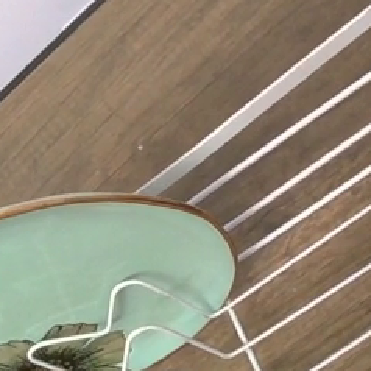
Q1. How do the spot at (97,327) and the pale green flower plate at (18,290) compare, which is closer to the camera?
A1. pale green flower plate at (18,290)

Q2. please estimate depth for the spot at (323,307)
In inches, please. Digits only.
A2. 13.7

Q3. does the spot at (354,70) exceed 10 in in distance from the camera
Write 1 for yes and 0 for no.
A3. 1

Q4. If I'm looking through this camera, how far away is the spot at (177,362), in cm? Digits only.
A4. 39.1

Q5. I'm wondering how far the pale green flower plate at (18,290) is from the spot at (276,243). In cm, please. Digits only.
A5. 16.0

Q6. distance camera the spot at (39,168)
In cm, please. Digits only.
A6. 54.2

